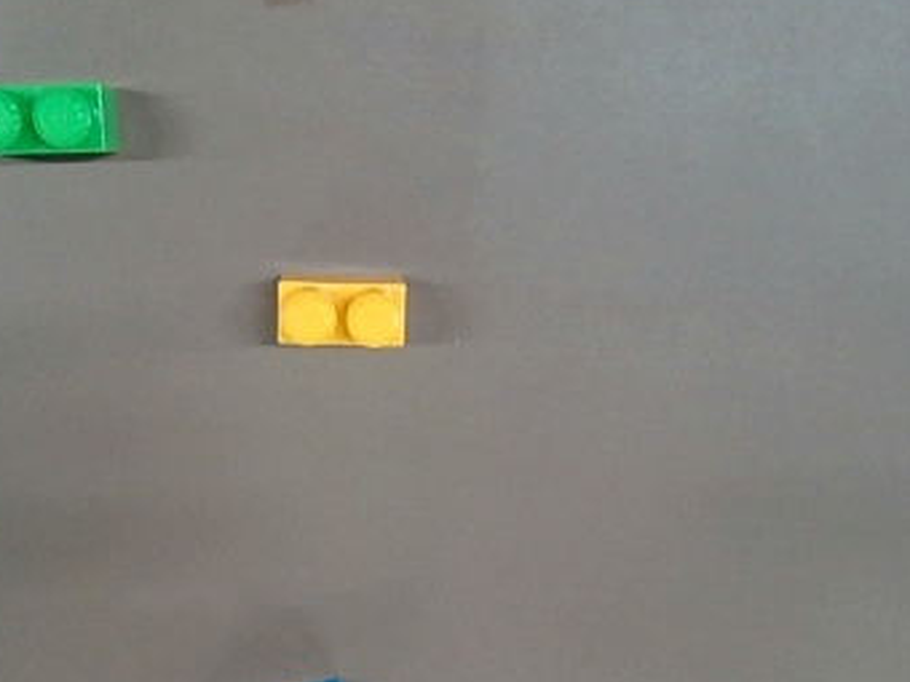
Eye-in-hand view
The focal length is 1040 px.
Q1. How wide does the small orange-yellow plastic two-stud brick at (319, 311) measure, in cm? No need to be exact. Number only.
A1. 3

Q2. How long does the small orange-yellow plastic two-stud brick at (319, 311) measure from end to end, in cm? No need to be exact. Number only.
A2. 6

Q3. What depth would a depth sensor at the camera report for the small orange-yellow plastic two-stud brick at (319, 311), in cm? No need to be exact. Number only.
A3. 49

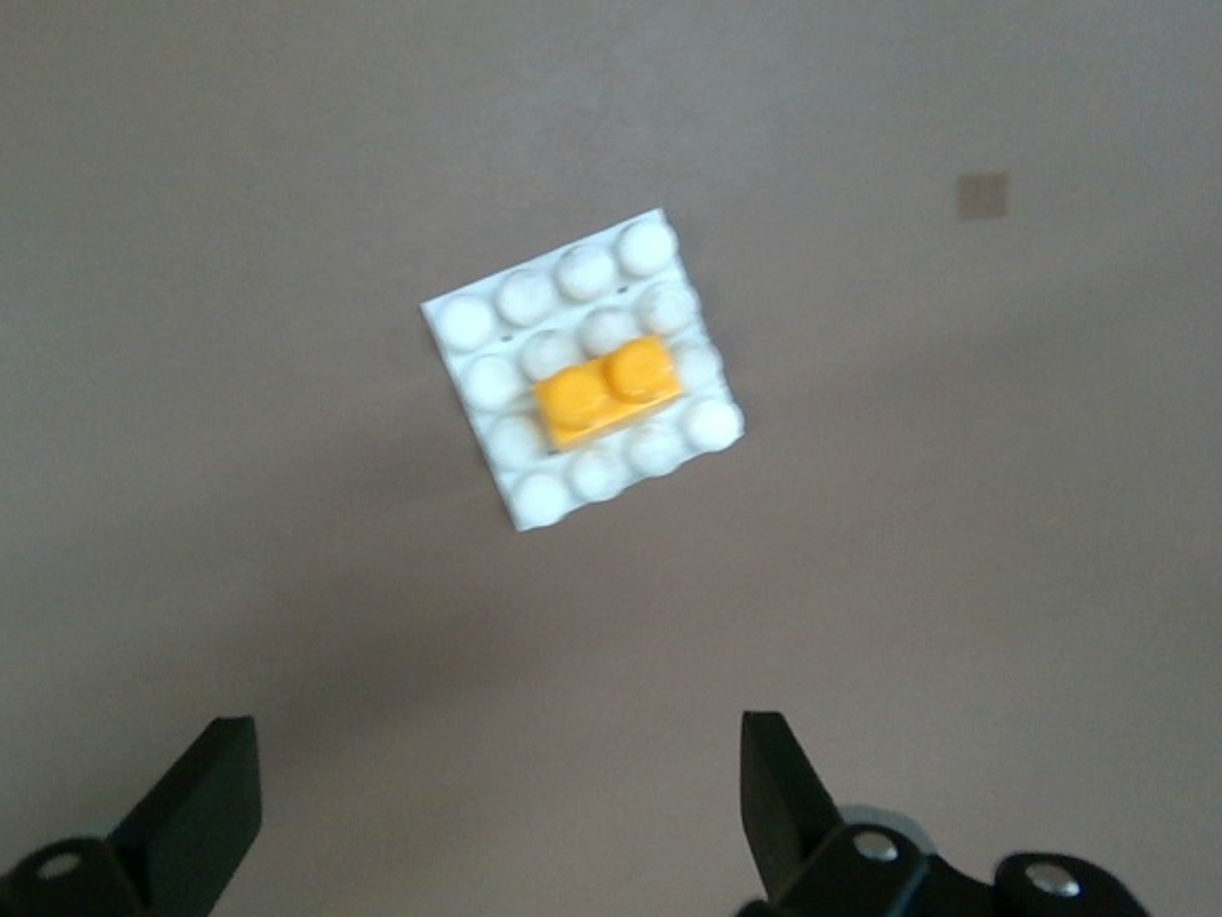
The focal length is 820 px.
Q4. What depth would a depth sensor at the camera report for the small orange-yellow plastic two-stud brick at (598, 396), in cm? No need to be exact. Number only.
A4. 36

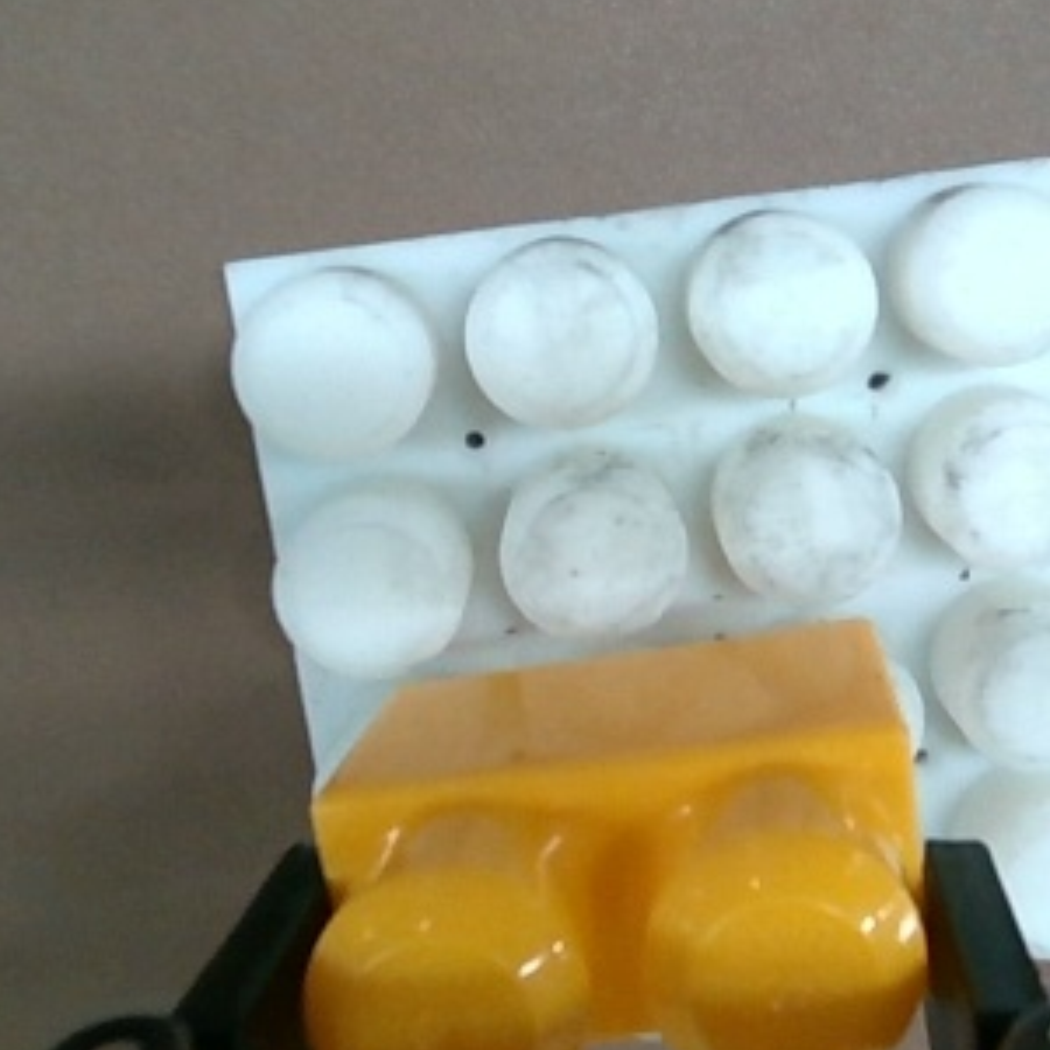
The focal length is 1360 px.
Q5. What depth would a depth sensor at the camera report for the small orange-yellow plastic two-stud brick at (652, 841), in cm? No need to be exact. Number only.
A5. 14

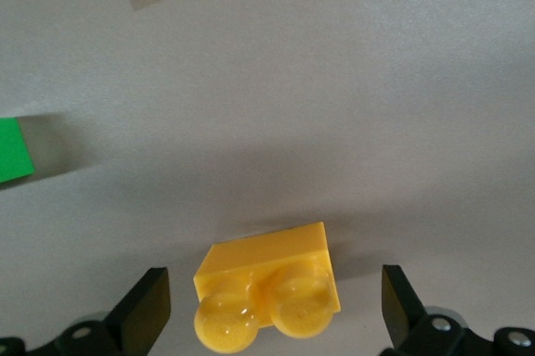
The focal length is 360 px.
Q6. What depth would a depth sensor at the camera report for the green brick at (15, 158), in cm? No need to be exact. Number only.
A6. 18

